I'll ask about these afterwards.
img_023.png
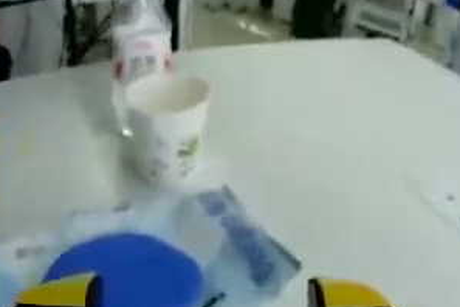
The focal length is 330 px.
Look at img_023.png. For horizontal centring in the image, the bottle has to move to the right.
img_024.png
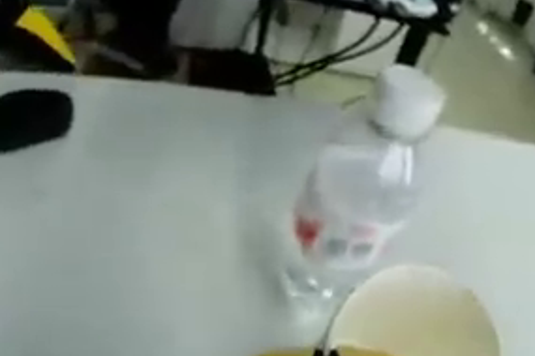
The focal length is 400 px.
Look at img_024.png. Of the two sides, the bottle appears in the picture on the right.
